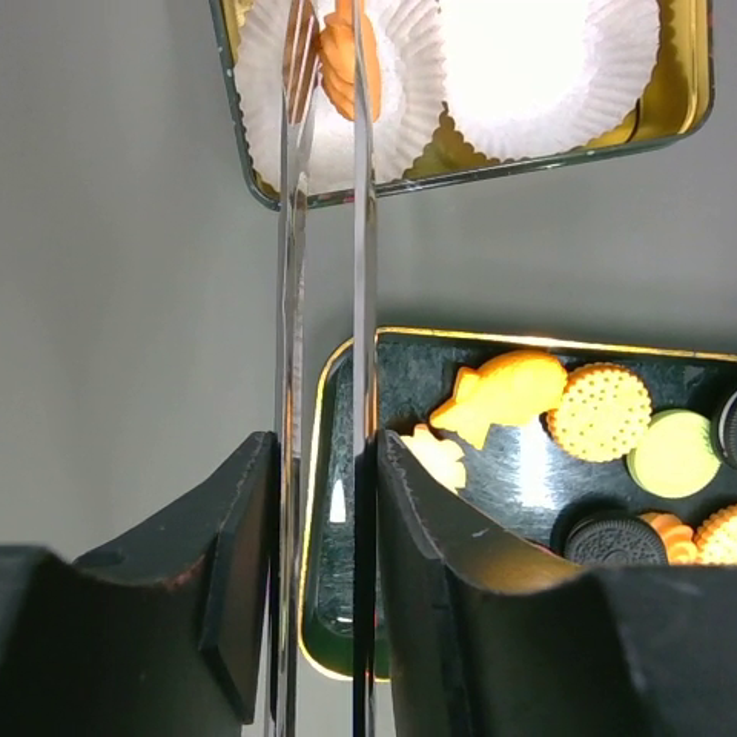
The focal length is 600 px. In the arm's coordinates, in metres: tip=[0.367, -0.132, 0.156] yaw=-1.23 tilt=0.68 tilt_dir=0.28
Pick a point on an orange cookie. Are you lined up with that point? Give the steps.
Orange cookie: at (599, 421)
Spot straight below the gripper: (310, 355)
Gap right in the image ≈ 0.136 m
Gap up in the image ≈ -0.030 m
Image right, in the arm's axes = (cos(yaw), sin(yaw)) = (cos(-1.23), sin(-1.23)) = (0.334, -0.942)
Image up, in the arm's axes = (-sin(yaw), cos(yaw)) = (0.942, 0.334)
Move = gap right * image right + gap up * image up = 0.136 * (0.334, -0.942) + (-0.030) * (0.942, 0.334) = (0.017, -0.138) m
Goal = tip + move = (0.367, -0.132) + (0.017, -0.138) = (0.384, -0.270) m
Length of the move = sqrt(0.017^2 + (-0.138)^2) = 0.139 m
Lined up (within 0.02 m)? 0.139 >= 0.02, so no
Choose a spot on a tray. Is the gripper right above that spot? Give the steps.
Tray: at (528, 484)
Spot straight below the gripper: (310, 355)
Gap right in the image ≈ 0.109 m
Gap up in the image ≈ -0.066 m
Image right, in the arm's axes = (cos(yaw), sin(yaw)) = (cos(-1.23), sin(-1.23)) = (0.334, -0.942)
Image up, in the arm's axes = (-sin(yaw), cos(yaw)) = (0.942, 0.334)
Move = gap right * image right + gap up * image up = 0.109 * (0.334, -0.942) + (-0.066) * (0.942, 0.334) = (-0.026, -0.125) m
Goal = tip + move = (0.367, -0.132) + (-0.026, -0.125) = (0.341, -0.257) m
Length of the move = sqrt((-0.026)^2 + (-0.125)^2) = 0.128 m
Lined up (within 0.02 m)? 0.128 >= 0.02, so no
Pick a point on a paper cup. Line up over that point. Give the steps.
Paper cup: at (545, 76)
Spot straight below the gripper: (310, 355)
Gap right in the image ≈ 0.093 m
Gap up in the image ≈ 0.117 m
Image right, in the arm's axes = (cos(yaw), sin(yaw)) = (cos(-1.23), sin(-1.23)) = (0.334, -0.942)
Image up, in the arm's axes = (-sin(yaw), cos(yaw)) = (0.942, 0.334)
Move = gap right * image right + gap up * image up = 0.093 * (0.334, -0.942) + 0.117 * (0.942, 0.334) = (0.141, -0.049) m
Goal = tip + move = (0.367, -0.132) + (0.141, -0.049) = (0.508, -0.181) m
Length of the move = sqrt(0.141^2 + (-0.049)^2) = 0.149 m
Lined up before moving (within 0.02 m)? 0.149 >= 0.02, so no
